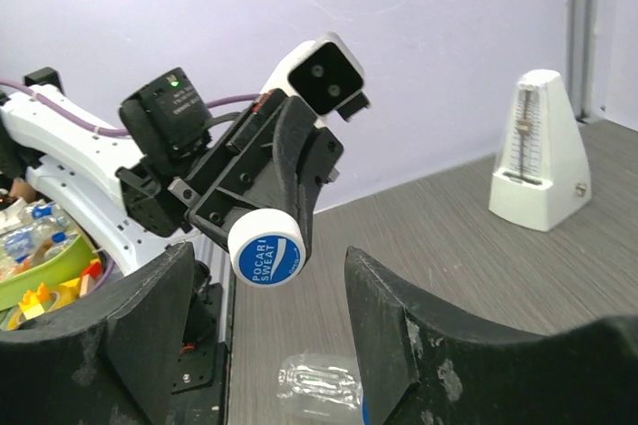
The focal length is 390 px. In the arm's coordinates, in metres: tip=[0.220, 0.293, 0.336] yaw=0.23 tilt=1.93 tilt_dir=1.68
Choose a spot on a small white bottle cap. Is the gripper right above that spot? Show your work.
Small white bottle cap: pixel (265, 246)
Spot straight below the gripper: (266, 252)
Offset right in the image: about 0.000 m
Offset up in the image: about 0.001 m
Image right, in the arm's axes = (cos(yaw), sin(yaw)) = (cos(0.23), sin(0.23)) = (0.974, 0.228)
Image up, in the arm's axes = (-sin(yaw), cos(yaw)) = (-0.228, 0.974)
Move = offset right * image right + offset up * image up = 0.000 * (0.974, 0.228) + 0.001 * (-0.228, 0.974) = (0.000, 0.001) m
Target = tip + move = (0.220, 0.293) + (0.000, 0.001) = (0.220, 0.294) m
Length of the move = sqrt(0.000^2 + 0.001^2) = 0.001 m
Lined up (within 0.02 m)? 0.001 < 0.02, so yes
